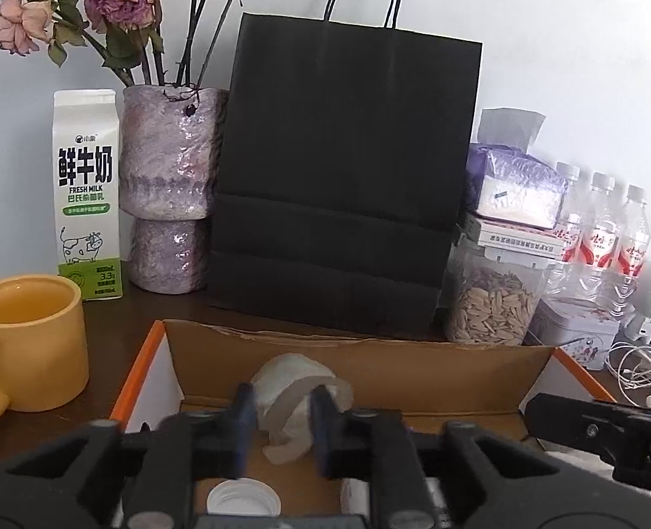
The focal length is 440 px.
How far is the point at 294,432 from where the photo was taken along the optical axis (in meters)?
0.268

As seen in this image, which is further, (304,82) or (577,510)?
(304,82)

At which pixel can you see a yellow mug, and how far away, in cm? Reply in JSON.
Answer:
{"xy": [24, 340], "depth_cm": 24.3}

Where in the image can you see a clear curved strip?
(294, 408)

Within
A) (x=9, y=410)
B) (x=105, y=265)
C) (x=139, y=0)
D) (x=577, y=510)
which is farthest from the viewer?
(x=105, y=265)

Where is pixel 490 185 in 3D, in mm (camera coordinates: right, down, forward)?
(162, -77, 407)

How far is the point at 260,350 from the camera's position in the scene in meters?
0.306

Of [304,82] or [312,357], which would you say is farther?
[304,82]

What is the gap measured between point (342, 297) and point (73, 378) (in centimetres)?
28.6

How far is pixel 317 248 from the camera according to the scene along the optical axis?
1.530ft

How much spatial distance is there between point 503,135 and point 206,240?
36.2cm

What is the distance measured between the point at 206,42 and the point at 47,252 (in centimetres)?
41.5

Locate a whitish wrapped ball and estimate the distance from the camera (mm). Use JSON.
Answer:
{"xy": [285, 373], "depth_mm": 283}

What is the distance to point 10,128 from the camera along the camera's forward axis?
1.808ft

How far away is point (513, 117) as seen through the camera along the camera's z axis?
17.18 inches

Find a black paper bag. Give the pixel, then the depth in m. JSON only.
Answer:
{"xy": [345, 174], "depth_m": 0.444}

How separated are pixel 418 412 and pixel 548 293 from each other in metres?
0.281

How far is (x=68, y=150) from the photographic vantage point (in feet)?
1.251

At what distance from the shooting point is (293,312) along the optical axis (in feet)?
1.592

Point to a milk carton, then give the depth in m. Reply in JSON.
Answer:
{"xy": [88, 192], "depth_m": 0.407}

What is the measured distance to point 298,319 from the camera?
48.7 centimetres

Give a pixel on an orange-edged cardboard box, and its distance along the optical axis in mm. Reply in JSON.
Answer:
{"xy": [404, 364], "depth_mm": 324}

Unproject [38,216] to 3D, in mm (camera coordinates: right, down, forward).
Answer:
(-449, -82, 592)
